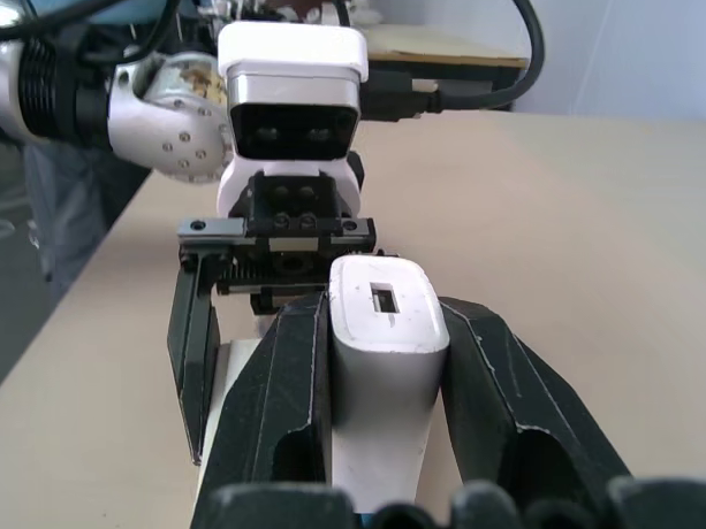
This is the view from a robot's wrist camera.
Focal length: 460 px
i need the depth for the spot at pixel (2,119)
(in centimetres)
about 21.3 cm

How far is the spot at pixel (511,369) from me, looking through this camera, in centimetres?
about 6.8 cm

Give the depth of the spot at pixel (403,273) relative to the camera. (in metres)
about 0.099 m

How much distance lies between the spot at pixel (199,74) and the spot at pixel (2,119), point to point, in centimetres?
about 9.7 cm

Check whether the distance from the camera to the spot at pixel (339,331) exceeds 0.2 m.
no

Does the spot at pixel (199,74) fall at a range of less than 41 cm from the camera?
yes

